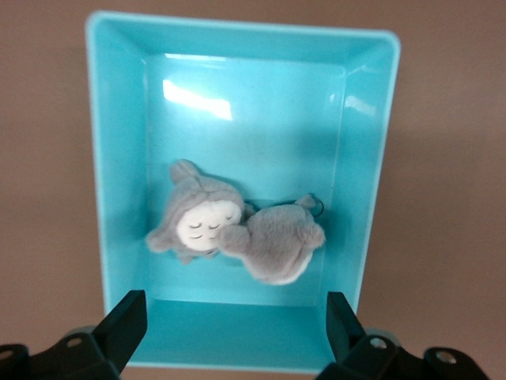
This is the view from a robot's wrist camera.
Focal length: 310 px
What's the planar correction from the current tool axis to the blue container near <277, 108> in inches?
right 1.3 inches and up 5.5 inches
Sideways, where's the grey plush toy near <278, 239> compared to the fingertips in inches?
right 1.3 inches
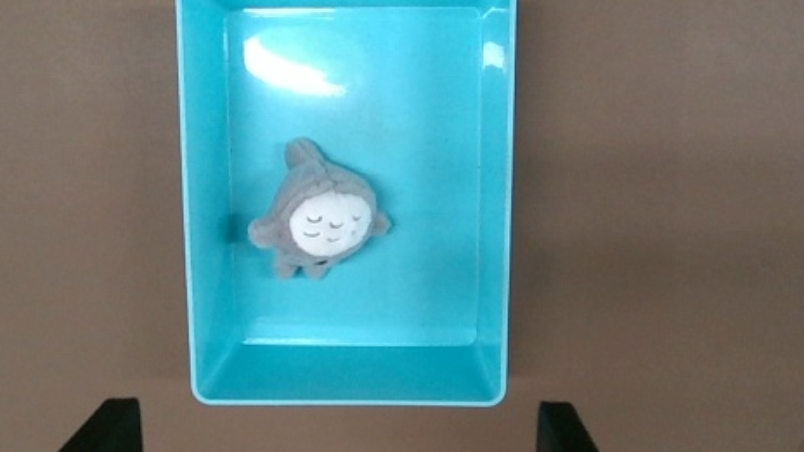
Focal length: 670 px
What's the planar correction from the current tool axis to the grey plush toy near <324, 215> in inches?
left 1.4 inches and up 0.3 inches
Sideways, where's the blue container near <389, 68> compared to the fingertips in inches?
right 0.6 inches
